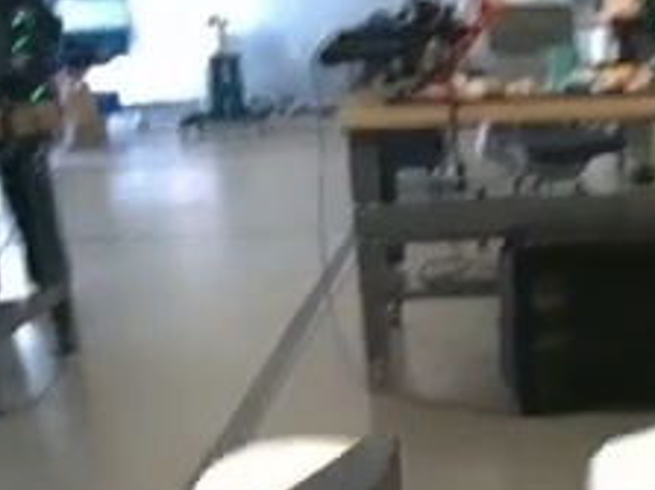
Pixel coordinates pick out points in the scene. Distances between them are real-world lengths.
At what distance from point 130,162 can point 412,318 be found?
3191mm

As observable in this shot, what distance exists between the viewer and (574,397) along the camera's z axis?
8.188 feet

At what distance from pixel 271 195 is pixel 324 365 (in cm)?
249.6

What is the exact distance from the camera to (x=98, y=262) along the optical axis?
4.55 m

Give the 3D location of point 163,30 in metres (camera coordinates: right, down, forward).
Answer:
(-0.919, -1.236, 5.873)

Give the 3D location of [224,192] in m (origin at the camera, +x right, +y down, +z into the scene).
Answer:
(-0.539, -0.284, 5.468)

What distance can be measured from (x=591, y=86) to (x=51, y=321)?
197.3 centimetres

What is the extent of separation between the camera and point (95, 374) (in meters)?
3.17

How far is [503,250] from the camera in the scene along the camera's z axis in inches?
100.21

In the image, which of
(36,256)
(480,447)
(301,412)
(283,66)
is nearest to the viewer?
(480,447)

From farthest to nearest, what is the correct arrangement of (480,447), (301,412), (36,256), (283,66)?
(283,66), (36,256), (301,412), (480,447)

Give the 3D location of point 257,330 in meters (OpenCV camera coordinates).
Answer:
(-0.234, 0.304, 3.440)

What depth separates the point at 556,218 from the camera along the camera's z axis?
8.115ft

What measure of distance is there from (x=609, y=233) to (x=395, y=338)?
1.00m

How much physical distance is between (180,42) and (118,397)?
3356 millimetres

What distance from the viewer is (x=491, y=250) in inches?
107.13

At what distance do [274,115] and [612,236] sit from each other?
373.0cm

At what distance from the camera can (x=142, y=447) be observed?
2585mm

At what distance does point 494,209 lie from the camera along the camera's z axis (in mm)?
2565

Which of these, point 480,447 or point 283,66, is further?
point 283,66

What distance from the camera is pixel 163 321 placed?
11.830 feet

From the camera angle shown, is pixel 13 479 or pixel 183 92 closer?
pixel 13 479

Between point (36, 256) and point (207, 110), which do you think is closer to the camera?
point (36, 256)
